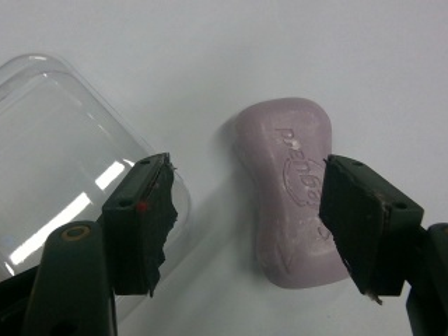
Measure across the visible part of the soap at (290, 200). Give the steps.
True span ≈ 8.9 cm
Opposite edges: (279, 100), (300, 288)
Span in pixels = √((300 − 279)² + (288 − 100)²) = 189 px
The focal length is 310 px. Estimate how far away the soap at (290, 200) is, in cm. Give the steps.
Depth = focal length × true span / span in pixels = 310 × 8.9 / 189 = 14.6 cm
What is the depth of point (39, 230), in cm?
15.8
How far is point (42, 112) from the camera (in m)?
0.175
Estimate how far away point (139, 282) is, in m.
0.075
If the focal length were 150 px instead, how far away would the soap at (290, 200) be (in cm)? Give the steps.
Depth = focal length × true span / span in pixels = 150 × 8.9 / 189 = 7.1 cm
